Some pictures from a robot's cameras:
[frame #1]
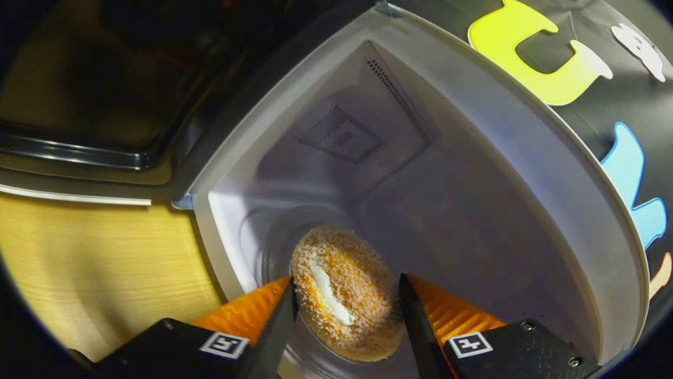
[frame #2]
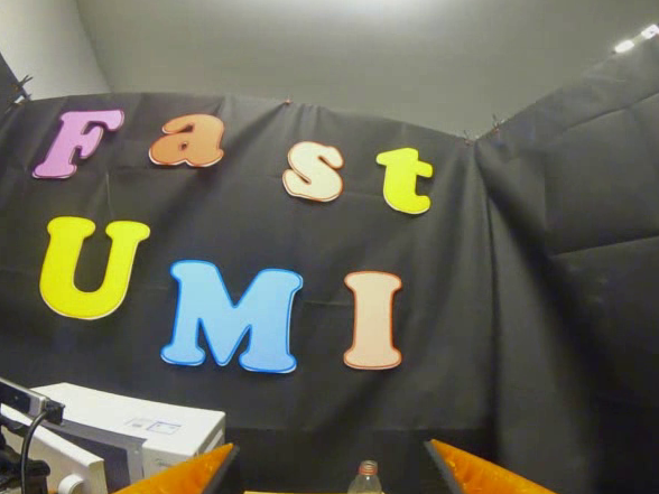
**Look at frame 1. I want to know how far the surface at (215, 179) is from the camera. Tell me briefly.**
Maybe 163 mm.

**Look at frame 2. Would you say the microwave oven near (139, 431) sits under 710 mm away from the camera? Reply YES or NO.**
YES

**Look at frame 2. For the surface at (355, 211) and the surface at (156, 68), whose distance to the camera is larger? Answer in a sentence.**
The surface at (156, 68) is more distant.

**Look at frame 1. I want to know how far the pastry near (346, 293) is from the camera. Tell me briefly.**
Depth: 115 mm.

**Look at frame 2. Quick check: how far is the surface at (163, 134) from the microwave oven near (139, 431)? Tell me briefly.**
Looks like 998 mm.

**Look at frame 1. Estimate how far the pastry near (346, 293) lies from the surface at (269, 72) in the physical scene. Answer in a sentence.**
I get 141 mm.

